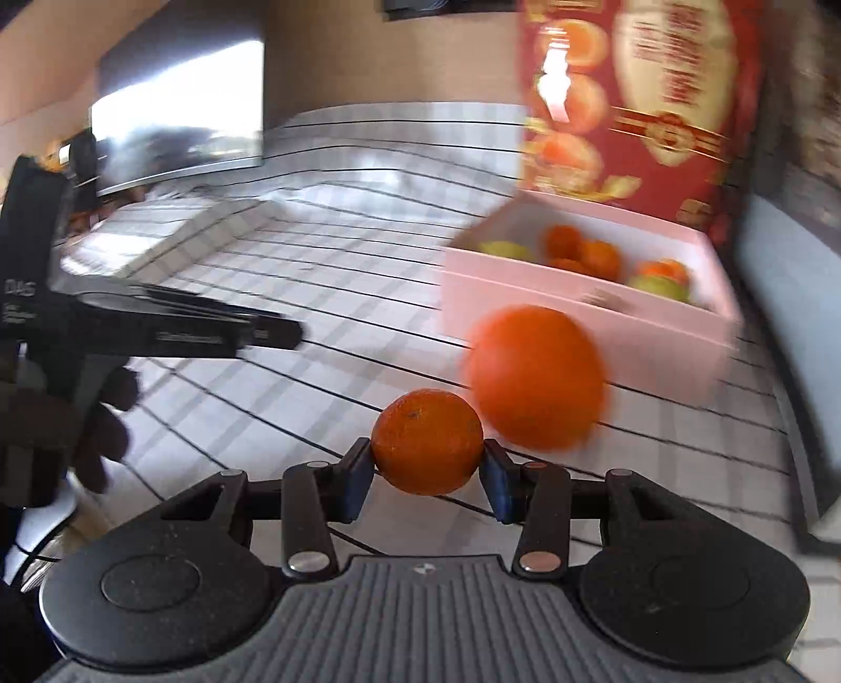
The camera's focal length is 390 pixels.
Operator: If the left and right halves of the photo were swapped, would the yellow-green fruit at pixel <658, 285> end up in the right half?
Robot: no
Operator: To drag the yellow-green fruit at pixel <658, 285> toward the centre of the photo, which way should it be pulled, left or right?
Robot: left
